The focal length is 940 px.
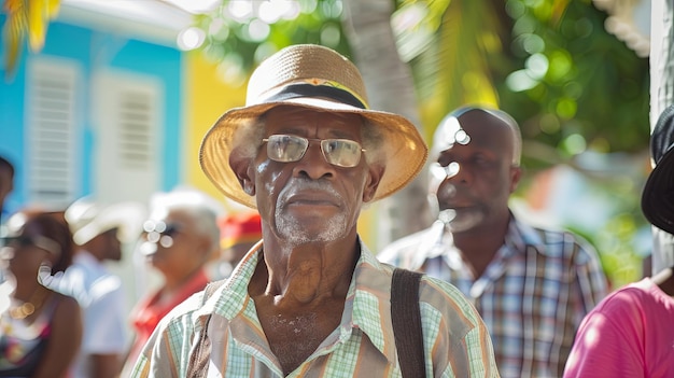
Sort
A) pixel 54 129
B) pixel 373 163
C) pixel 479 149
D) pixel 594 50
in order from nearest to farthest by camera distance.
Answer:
pixel 373 163 < pixel 479 149 < pixel 594 50 < pixel 54 129

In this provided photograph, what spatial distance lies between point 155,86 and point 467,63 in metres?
7.78

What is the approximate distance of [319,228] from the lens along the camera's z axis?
2.62 m

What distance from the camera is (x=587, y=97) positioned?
9.41 m

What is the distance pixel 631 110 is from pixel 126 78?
7524 mm

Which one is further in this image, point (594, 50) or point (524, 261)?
point (594, 50)

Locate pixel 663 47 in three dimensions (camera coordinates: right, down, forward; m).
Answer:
(1.27, -0.55, 3.66)

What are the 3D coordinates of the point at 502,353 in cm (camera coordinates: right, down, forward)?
(69, 69, 394)

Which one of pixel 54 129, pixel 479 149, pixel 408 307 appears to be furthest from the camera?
pixel 54 129

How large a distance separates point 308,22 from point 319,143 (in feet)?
25.7

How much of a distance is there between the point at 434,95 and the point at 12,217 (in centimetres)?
378

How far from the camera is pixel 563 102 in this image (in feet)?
32.9

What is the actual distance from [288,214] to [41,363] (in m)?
2.48

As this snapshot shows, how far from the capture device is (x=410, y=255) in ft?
14.3

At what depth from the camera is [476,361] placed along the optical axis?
7.77 ft

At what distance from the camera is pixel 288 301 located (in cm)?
272

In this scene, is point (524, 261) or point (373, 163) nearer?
point (373, 163)

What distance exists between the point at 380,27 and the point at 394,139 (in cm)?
369

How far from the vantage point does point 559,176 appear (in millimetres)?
16422

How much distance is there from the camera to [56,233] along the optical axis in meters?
5.20

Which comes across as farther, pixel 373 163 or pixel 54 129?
pixel 54 129

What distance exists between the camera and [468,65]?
765 cm

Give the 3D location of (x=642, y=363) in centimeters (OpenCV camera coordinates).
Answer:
(85, 49, 262)
